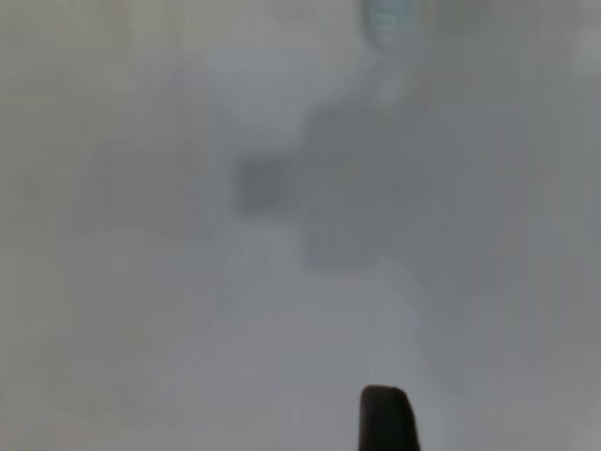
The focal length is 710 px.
From the viewpoint of this photo, pixel (267, 375) is 0.273 m away.
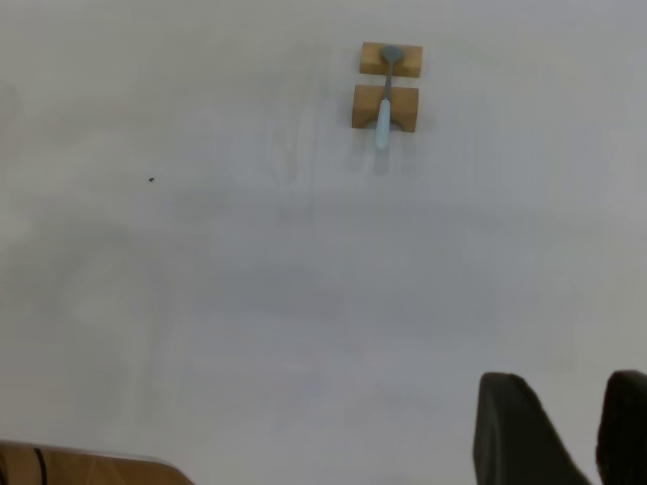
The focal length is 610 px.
From the viewpoint of this photo, pixel (66, 22) is 0.648 m away.
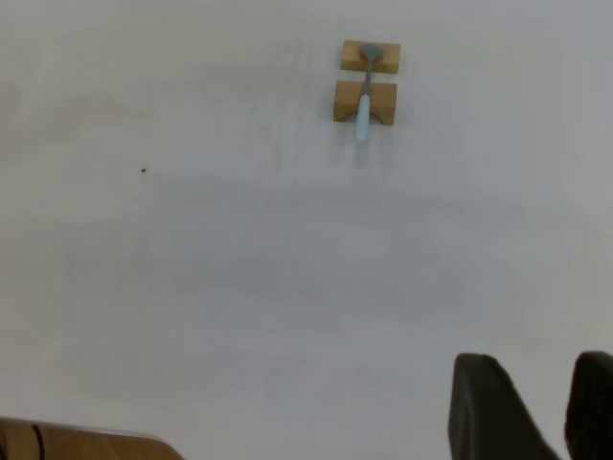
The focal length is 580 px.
From the viewpoint of this photo, pixel (18, 94) is 0.599 m away.
